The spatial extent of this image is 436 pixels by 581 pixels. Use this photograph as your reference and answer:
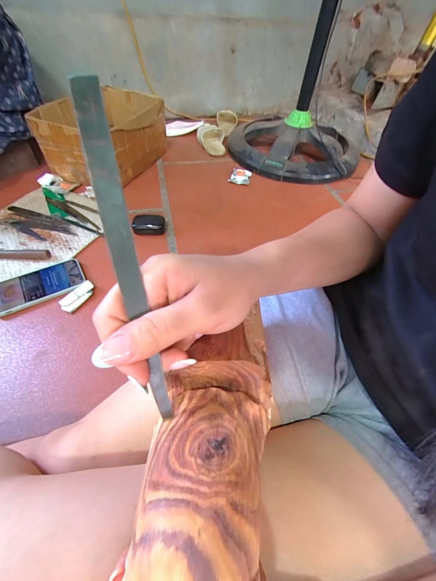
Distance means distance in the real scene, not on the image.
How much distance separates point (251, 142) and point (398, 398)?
96.5cm

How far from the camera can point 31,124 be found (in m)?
0.616

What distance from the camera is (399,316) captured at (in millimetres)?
219

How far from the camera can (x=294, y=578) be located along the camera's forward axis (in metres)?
0.138

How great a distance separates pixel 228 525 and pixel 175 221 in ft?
2.012

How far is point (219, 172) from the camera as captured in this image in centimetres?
80.7

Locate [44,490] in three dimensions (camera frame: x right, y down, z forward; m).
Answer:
(-0.116, 0.134, 0.160)

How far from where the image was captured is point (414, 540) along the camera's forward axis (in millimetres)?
165

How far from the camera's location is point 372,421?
23.1cm

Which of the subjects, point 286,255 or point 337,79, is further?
point 337,79

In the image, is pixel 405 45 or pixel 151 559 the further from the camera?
pixel 405 45

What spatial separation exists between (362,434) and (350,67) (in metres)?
1.595

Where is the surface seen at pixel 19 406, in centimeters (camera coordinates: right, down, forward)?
(-29.2, 17.1, 35.3)

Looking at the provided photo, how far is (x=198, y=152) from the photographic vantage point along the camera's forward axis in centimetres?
88.4

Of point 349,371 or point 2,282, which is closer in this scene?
point 349,371

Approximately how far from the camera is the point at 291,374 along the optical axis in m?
0.256

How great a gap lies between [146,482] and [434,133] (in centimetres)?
31.0

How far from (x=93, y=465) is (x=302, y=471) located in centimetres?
18.1

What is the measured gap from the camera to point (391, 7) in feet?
3.544

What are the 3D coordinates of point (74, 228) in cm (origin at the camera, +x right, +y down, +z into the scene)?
(-35.2, -15.3, 59.0)

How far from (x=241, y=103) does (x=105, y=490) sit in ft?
4.523

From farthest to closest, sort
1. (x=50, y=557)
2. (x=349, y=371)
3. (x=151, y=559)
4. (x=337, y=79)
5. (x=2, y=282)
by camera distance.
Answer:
(x=337, y=79), (x=2, y=282), (x=349, y=371), (x=50, y=557), (x=151, y=559)

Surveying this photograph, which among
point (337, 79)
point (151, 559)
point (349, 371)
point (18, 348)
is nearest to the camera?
point (151, 559)
